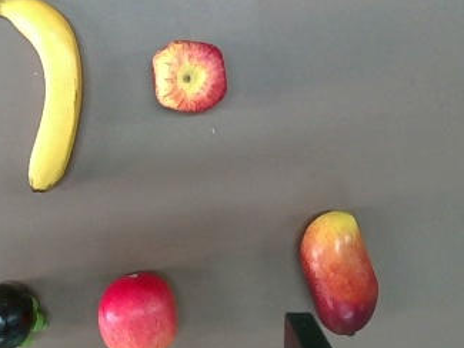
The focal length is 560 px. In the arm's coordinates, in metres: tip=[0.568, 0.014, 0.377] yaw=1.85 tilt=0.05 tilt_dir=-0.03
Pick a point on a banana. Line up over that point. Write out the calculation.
Banana: at (52, 89)
Going straight down, the gripper lands at: (156, 127)
Error right in the image: about -0.094 m
Error up in the image: about 0.043 m
Image right, in the arm's axes = (cos(yaw), sin(yaw)) = (cos(1.85), sin(1.85)) = (-0.276, 0.961)
Image up, in the arm's axes = (-sin(yaw), cos(yaw)) = (-0.961, -0.276)
Move = error right * image right + error up * image up = -0.094 * (-0.276, 0.961) + 0.043 * (-0.961, -0.276) = (-0.015, -0.102) m
New position = tip + move = (0.568, 0.014) + (-0.015, -0.102) = (0.553, -0.088) m
Length of the move = sqrt((-0.015)^2 + (-0.102)^2) = 0.103 m
Lined up before moving (within 0.02 m)? 0.103 >= 0.02, so no
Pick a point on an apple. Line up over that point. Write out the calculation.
Apple: at (187, 76)
Going straight down, the gripper lands at: (156, 127)
Error right in the image: about 0.030 m
Error up in the image: about 0.054 m
Image right, in the arm's axes = (cos(yaw), sin(yaw)) = (cos(1.85), sin(1.85)) = (-0.276, 0.961)
Image up, in the arm's axes = (-sin(yaw), cos(yaw)) = (-0.961, -0.276)
Move = error right * image right + error up * image up = 0.030 * (-0.276, 0.961) + 0.054 * (-0.961, -0.276) = (-0.060, 0.014) m
New position = tip + move = (0.568, 0.014) + (-0.060, 0.014) = (0.508, 0.028) m
Length of the move = sqrt((-0.060)^2 + 0.014^2) = 0.062 m
Lined up before moving (within 0.02 m)? 0.062 >= 0.02, so no
